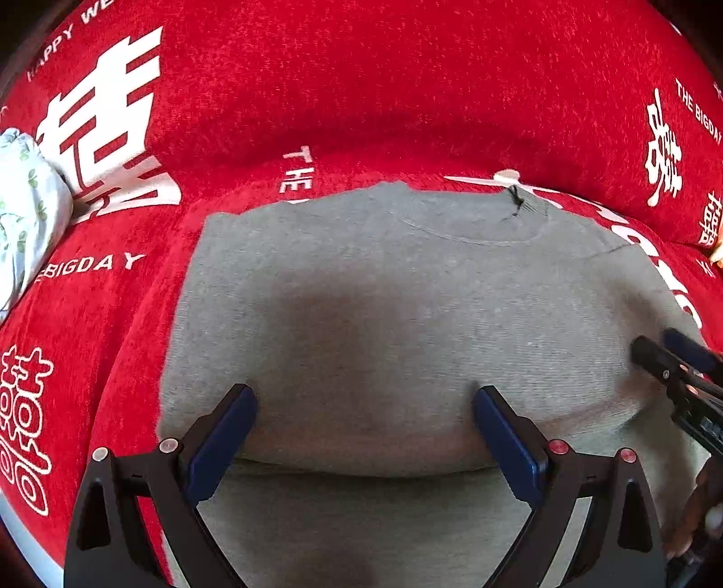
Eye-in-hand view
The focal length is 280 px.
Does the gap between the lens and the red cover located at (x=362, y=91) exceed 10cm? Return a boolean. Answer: true
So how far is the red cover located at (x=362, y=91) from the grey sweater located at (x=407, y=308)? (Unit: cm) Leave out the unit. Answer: 21
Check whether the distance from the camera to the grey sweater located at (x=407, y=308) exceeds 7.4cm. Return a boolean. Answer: true
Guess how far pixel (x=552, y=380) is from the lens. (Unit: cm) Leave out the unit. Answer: 12
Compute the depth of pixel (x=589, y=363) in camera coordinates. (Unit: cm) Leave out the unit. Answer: 13
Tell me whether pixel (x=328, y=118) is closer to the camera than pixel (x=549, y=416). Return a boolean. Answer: false
